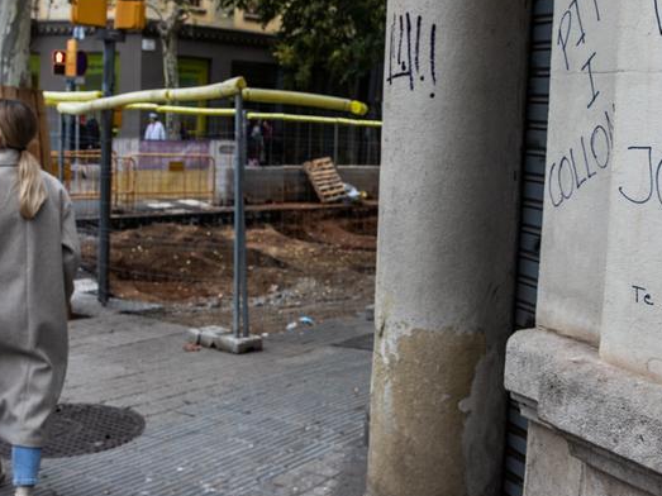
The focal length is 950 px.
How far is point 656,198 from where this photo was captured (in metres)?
2.18

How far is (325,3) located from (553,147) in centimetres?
1396

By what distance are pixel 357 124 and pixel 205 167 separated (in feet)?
11.3

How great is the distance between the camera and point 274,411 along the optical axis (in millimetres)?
5885

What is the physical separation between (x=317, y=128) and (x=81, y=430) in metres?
12.3

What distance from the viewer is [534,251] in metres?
3.22

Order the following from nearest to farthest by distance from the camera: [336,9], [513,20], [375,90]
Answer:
1. [513,20]
2. [336,9]
3. [375,90]

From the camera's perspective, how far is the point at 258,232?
14.7m

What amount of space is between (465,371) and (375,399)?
368 mm

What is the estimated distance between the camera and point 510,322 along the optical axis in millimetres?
3272

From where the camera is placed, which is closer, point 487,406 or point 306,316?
point 487,406

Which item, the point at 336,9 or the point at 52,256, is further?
the point at 336,9

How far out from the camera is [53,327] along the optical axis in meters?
4.28

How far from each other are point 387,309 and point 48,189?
1853 mm

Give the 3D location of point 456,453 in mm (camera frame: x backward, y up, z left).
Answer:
(-3237, -708, -434)

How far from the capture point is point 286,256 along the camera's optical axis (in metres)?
13.2

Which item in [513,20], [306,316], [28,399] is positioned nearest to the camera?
[513,20]

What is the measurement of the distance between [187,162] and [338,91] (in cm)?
2024

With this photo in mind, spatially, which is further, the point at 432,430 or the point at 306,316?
the point at 306,316

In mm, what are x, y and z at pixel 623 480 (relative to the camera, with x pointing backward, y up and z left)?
(-2228, -557, -703)

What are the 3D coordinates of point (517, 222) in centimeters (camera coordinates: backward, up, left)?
(-325, 9, -65)

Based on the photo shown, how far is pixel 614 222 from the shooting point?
231cm

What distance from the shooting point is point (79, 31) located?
1116cm
